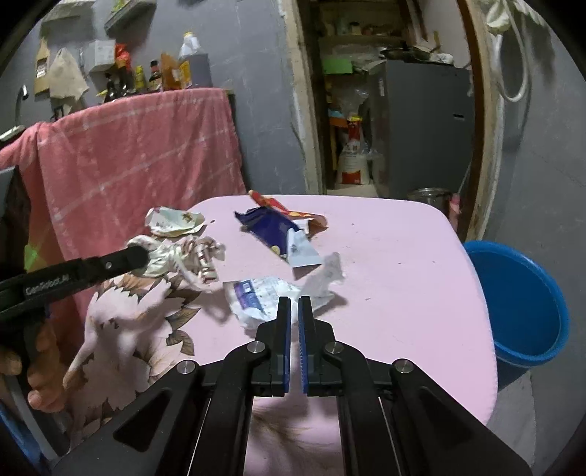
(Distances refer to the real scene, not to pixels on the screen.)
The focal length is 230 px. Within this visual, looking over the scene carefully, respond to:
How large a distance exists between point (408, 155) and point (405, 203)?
2.812 feet

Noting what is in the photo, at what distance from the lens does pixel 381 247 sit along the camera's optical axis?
0.23m

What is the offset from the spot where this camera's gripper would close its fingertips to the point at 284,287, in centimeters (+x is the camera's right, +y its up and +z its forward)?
(-0.6, 0.4, 3.7)

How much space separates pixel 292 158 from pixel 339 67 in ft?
4.18

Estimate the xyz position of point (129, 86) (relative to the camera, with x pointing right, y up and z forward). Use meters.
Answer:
(-0.563, 0.551, 0.484)

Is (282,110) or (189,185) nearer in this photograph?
(189,185)

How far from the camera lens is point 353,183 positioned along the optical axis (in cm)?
160.3

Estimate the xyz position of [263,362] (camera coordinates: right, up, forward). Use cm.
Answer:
(-1.0, -4.3, 7.3)

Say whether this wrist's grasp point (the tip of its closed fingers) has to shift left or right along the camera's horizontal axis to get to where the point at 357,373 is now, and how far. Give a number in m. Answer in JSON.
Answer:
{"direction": "right", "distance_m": 0.021}

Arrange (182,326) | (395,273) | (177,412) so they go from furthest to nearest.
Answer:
(395,273) → (182,326) → (177,412)

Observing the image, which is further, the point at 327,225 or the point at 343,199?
the point at 343,199

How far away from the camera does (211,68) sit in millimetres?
580

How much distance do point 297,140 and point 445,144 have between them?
801mm

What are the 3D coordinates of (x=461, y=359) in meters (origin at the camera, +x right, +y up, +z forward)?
(0.122, -0.083, 0.110)

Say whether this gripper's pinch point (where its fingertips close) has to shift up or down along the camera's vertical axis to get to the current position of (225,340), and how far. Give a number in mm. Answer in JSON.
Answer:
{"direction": "down", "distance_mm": 40}

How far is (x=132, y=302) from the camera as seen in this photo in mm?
203

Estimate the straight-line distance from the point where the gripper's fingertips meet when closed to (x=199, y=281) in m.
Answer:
0.08

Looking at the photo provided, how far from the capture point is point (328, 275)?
161mm

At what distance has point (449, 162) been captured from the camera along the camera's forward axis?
90.7 cm

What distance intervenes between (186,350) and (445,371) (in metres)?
0.19

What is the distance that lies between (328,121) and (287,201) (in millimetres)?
1296

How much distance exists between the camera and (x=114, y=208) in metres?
0.28

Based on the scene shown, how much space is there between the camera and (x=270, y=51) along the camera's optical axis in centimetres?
53.1

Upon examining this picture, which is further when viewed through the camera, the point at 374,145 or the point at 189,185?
the point at 374,145

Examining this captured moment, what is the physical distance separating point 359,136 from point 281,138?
1.01 metres

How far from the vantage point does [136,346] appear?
6.02 inches

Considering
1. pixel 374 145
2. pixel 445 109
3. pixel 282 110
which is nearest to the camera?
pixel 282 110
